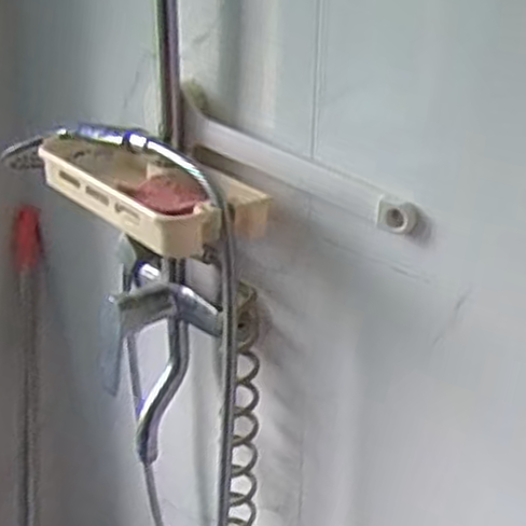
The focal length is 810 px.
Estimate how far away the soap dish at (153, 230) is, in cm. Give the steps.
Opposite edges: (44, 177), (265, 230)
Real span ≈ 22.6 cm
Span in the image = sqrt((265 - 44)^2 + (230 - 177)^2) = 227 px
Depth = focal length * real span / span in the image = 810 * 22.6 / 227 = 80.6 cm
